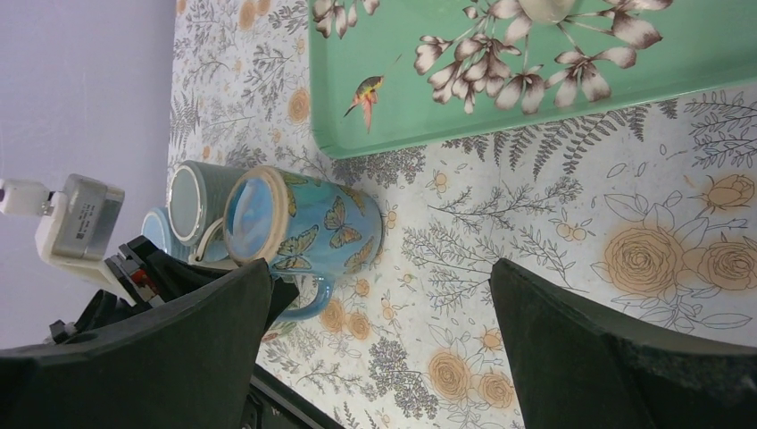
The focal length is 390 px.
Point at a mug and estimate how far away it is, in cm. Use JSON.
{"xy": [303, 222], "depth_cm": 29.2}
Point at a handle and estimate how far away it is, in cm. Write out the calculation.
Pixel: (303, 313)
Opposite edges: (294, 320), (332, 278)
Span in pixels = sqrt((332 - 294)**2 + (320 - 278)**2) = 57 px
Real span ~ 5.2 cm
Depth = focal length * real span / span in pixels = 390 * 5.2 / 57 = 35.6 cm
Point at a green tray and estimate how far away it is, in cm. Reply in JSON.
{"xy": [679, 42], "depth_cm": 21.6}
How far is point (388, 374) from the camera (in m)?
0.366
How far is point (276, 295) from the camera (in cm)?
30.8
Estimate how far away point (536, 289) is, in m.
0.107
